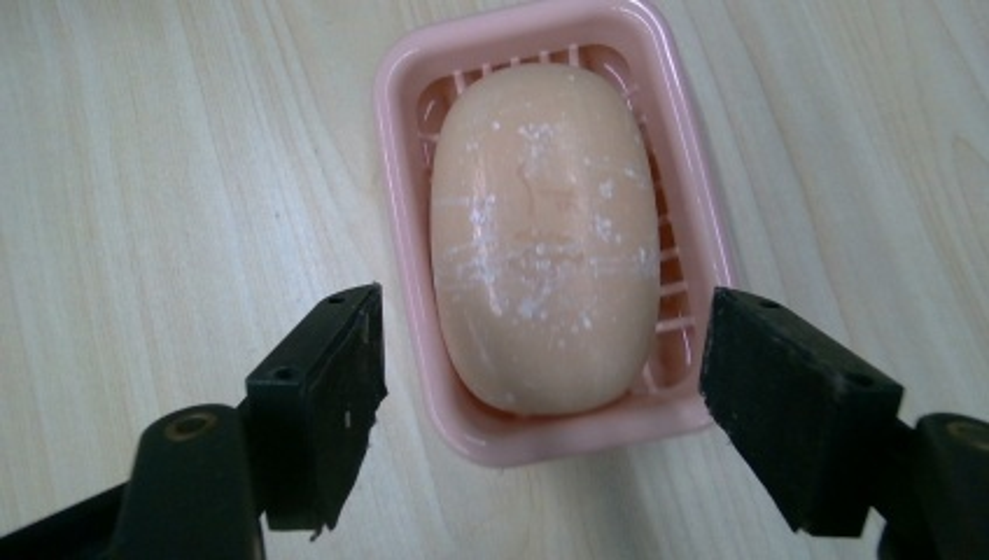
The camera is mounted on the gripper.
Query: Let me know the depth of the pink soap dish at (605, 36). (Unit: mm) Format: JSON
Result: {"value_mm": 143}
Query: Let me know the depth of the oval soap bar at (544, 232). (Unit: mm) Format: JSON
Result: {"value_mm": 121}
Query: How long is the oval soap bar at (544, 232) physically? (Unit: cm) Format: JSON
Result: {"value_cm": 8.8}
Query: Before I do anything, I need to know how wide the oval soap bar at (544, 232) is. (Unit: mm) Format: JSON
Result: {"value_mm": 56}
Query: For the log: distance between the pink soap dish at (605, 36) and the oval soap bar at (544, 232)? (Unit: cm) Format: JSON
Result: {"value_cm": 6.5}
